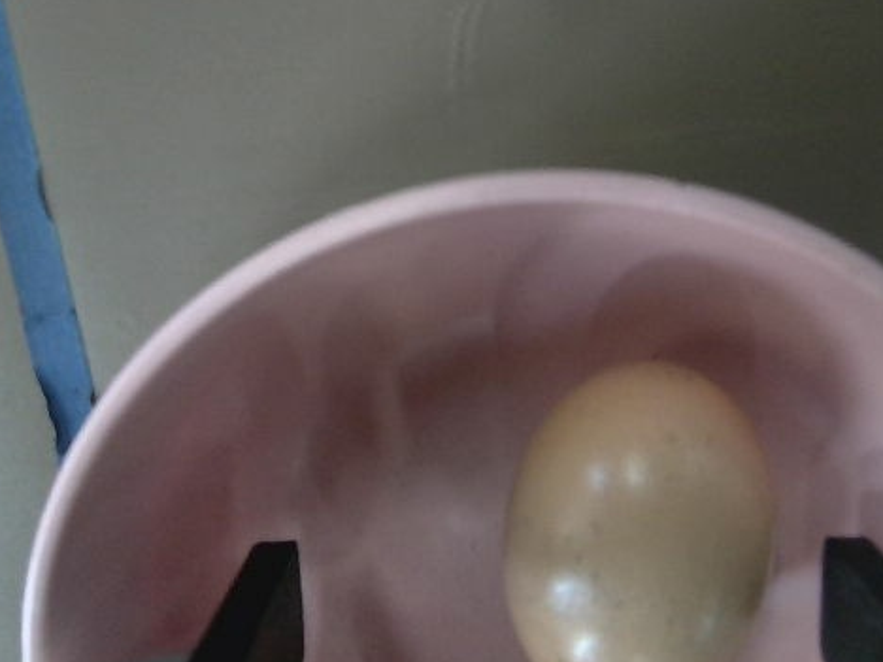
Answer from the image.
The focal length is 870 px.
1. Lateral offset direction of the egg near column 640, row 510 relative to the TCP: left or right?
right
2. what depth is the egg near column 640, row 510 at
12.9cm
